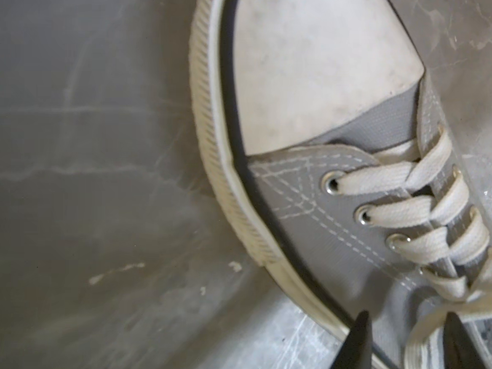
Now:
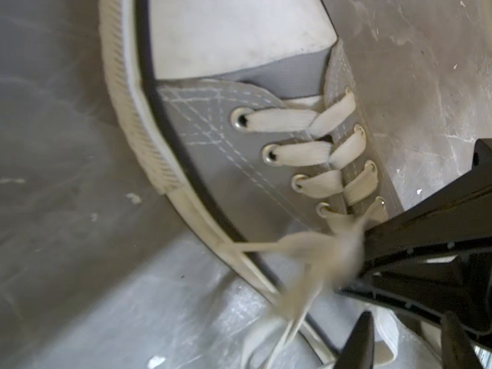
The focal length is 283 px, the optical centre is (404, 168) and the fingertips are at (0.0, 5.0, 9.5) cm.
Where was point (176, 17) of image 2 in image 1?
[261, 85]
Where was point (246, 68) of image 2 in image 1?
[334, 127]
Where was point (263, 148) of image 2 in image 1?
[356, 210]
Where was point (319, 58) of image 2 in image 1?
[408, 97]
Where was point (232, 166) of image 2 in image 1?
[326, 233]
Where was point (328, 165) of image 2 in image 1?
[429, 223]
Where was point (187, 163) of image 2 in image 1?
[282, 237]
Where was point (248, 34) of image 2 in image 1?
[333, 88]
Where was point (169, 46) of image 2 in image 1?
[257, 119]
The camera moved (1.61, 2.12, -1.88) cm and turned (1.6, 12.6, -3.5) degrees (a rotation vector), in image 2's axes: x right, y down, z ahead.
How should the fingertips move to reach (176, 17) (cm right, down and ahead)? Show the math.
Match in image 1: (261, 85)
Lens distortion: small, but non-square pixels can throw off triangulation
Depth by eye ≈ 8.5 cm
Right of the camera ≈ -6.9 cm
Down from the camera ≈ -4.3 cm
Offset = (right, down, depth) − fingertips = (-6.9, -4.3, 8.5) − (0.0, 5.0, 9.5) = (-6.9, -9.3, -1.0) cm
Between the fingers? no
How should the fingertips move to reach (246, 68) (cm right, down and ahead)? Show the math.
Match in image 1: (334, 127)
Lens distortion: small
Corrected for the turn = (334, 127) rotated by (-1.6, -12.6, 3.5) degrees = (266, 125)
Disparity in y = 125 − 68 = 57 px
Pixels from centre = 125 − 168 = -43 px
Depth = (focal length × move down − pixels from centre × move ahead) ÷ disparity = (283 × 2.12 − (-43) × (-1.88)) ÷ 57 = (599.96 − 80.84) ÷ 57 = 519.12 ÷ 57 = 9.1 cm
Right of the camera ≈ -5.1 cm
Down from the camera ≈ -3.0 cm
Offset = (right, down, depth) − fingertips = (-5.1, -3.0, 9.1) − (0.0, 5.0, 9.5) = (-5.1, -8.0, -0.4) cm
Between the fingers? no
